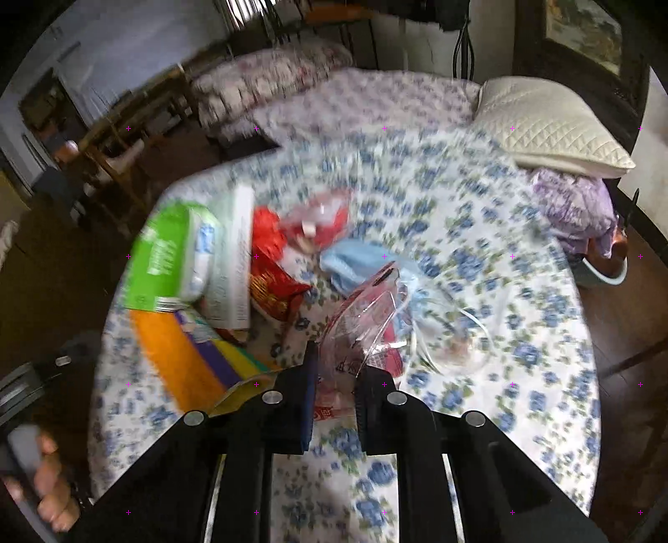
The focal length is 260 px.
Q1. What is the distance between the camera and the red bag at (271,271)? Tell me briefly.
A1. Somewhere near 17.0 centimetres.

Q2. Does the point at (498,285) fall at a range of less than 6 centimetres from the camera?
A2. nope

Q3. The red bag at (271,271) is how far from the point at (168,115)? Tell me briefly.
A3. Somewhere around 337.6 centimetres.

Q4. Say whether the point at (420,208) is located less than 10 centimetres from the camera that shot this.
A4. nope

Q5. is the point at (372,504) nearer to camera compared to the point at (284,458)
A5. yep

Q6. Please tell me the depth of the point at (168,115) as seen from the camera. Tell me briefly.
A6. Depth: 207.7 centimetres.

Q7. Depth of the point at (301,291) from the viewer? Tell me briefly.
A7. Close to 15.9 centimetres.

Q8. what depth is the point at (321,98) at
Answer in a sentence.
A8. I'd estimate 87.9 centimetres.

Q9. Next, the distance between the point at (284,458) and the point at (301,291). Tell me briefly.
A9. 10.9 centimetres or so.

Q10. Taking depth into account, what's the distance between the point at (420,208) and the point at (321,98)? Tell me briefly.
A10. About 99.3 centimetres.

